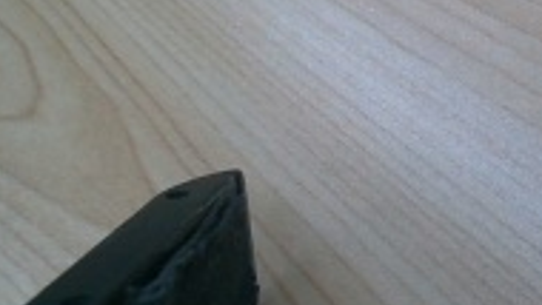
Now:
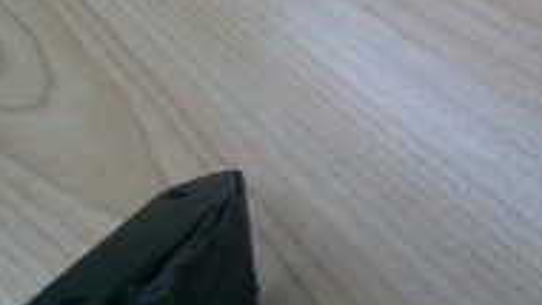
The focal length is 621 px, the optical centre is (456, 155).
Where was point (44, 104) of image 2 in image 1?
[32, 113]
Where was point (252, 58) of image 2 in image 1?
[242, 67]
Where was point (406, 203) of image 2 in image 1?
[396, 215]
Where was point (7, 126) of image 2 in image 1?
out of view
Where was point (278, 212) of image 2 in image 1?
[267, 223]
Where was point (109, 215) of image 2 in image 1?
[97, 226]
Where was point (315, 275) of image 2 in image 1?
[303, 287]
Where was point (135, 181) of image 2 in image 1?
[123, 191]
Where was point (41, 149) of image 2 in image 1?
[28, 159]
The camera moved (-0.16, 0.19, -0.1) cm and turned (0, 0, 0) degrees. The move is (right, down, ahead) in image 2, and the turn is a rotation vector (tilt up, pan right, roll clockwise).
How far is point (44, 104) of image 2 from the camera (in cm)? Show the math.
Match in image 1: (32, 113)
Lens distortion: small
With the camera's turn undone = (32, 113) rotated by (0, 0, 0) degrees = (32, 113)
Shift in x = 32 − 44 = -12 px
Pixels from centre = 32 − 456 = -424 px
Depth = (focal length × move right − pixels from centre × move ahead) ÷ shift = (621 × (-0.16) − (-424) × (-0.1)) ÷ (-12) = (-99.36 − 42.4) ÷ (-12) = -141.76 ÷ (-12) = 11.8 cm
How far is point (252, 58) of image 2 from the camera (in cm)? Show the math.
Match in image 1: (242, 67)
Lens distortion: small
With the camera's turn undone = (242, 67) rotated by (0, 0, 0) degrees = (242, 67)
Shift in x = 242 − 252 = -10 px
Pixels from centre = 242 − 456 = -214 px
Depth = (focal length × move right − pixels from centre × move ahead) ÷ shift = (621 × (-0.16) − (-214) × (-0.1)) ÷ (-10) = (-99.36 − 21.4) ÷ (-10) = -120.76 ÷ (-10) = 12.1 cm
